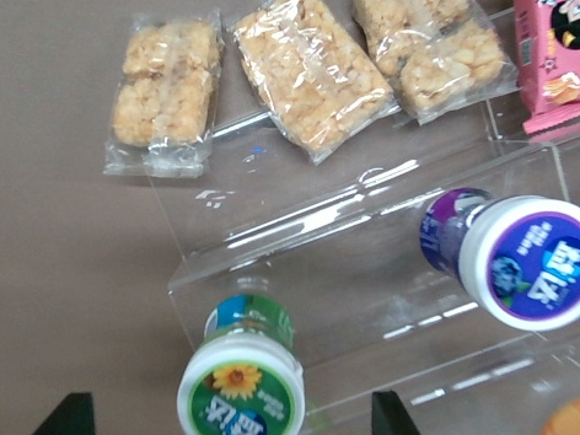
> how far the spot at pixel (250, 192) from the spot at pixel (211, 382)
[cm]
18.5 cm.
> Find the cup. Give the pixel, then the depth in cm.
Not found.
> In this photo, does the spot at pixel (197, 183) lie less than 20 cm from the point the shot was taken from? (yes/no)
No.
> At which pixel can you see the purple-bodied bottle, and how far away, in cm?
(520, 257), 19.2 cm
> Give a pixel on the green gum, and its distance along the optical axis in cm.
(241, 396), 19.5 cm
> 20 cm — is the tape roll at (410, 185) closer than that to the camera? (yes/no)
Tape roll not visible.
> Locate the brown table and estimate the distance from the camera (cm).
(5, 184), 35.0 cm
